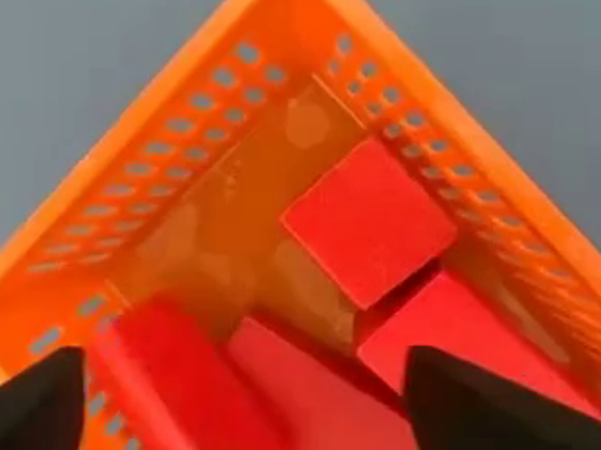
Seen from the camera, the spot at pixel <232, 302> lies at a depth of 18.1 cm.
The direct distance between the spot at pixel <176, 302> and the spot at pixel <497, 116> works out to 10.0 cm.
The 3D distance between the spot at pixel <120, 141> and the spot at pixel <497, 290> comes to 10.5 cm.
When the spot at pixel <178, 0> and the spot at pixel <120, 141> are compared by camera distance, the farther is the spot at pixel <178, 0>.
In this image, the depth of the spot at pixel <176, 302> is roughly 18.3 cm.
